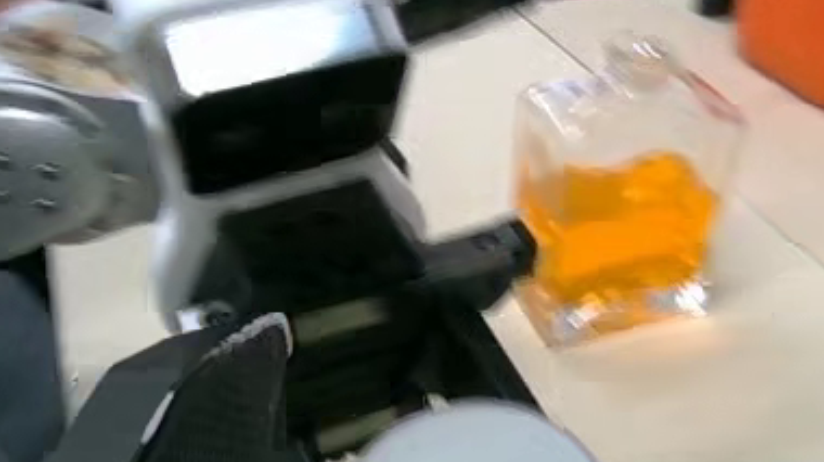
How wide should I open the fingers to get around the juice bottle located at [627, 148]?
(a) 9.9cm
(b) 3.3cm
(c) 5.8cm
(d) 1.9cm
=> (a) 9.9cm
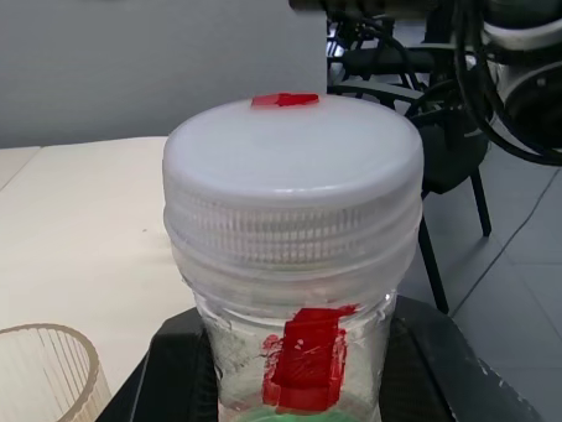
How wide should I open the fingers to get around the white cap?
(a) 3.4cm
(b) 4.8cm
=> (a) 3.4cm
